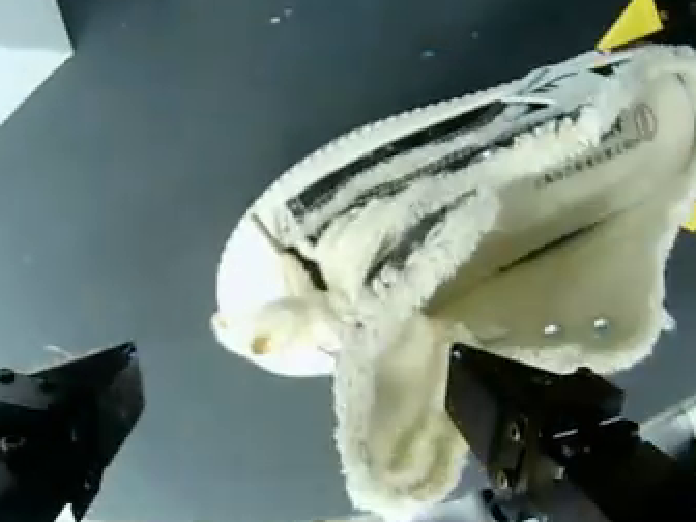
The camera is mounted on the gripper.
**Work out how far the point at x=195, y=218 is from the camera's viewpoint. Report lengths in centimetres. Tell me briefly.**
Measured from the camera, the point at x=195, y=218 is 23.2cm away.

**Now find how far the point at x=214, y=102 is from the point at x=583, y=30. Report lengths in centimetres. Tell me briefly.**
The estimated distance from the point at x=214, y=102 to the point at x=583, y=30 is 19.5cm.

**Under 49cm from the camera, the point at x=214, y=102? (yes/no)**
Yes.

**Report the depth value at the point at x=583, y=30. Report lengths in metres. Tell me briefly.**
The camera sees the point at x=583, y=30 at a depth of 0.173m.

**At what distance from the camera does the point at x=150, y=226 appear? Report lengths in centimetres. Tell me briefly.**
The distance between the lens and the point at x=150, y=226 is 23.8cm.

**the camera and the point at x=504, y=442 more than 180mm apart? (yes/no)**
No.

